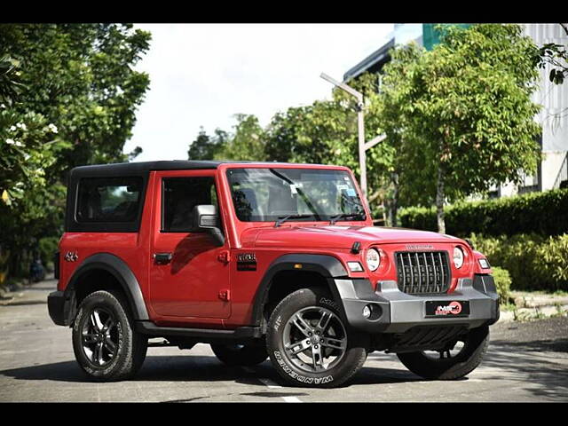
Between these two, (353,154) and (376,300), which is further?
(353,154)

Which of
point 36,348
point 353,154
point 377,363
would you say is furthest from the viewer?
point 353,154

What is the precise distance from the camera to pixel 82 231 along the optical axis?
41.0 feet

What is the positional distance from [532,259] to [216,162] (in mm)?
15351

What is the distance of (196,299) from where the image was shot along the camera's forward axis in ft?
36.7

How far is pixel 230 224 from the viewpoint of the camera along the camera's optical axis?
1106 centimetres

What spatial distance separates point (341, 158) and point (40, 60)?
1291 centimetres

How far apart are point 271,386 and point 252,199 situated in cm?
189

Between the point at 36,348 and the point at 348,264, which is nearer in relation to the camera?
the point at 348,264

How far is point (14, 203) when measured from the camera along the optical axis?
75.6 feet

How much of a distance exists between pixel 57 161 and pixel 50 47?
4.38 metres

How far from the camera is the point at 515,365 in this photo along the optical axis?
1292 cm

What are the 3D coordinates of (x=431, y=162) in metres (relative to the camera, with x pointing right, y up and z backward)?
(3.66, 1.24, -27.97)

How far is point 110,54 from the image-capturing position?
133 ft

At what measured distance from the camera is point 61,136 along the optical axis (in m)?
35.8

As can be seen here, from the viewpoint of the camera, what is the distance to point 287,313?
10.3m

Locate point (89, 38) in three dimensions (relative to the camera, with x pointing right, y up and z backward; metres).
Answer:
(-7.03, 6.29, -40.72)

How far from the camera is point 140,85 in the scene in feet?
129

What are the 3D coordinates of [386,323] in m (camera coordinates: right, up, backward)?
(0.89, -0.96, -9.77)

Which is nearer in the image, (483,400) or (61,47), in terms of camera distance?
(483,400)

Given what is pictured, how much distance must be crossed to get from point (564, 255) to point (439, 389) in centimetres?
1449

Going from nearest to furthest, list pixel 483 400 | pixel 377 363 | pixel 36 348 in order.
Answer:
pixel 483 400
pixel 377 363
pixel 36 348

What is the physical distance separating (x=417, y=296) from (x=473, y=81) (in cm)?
1704
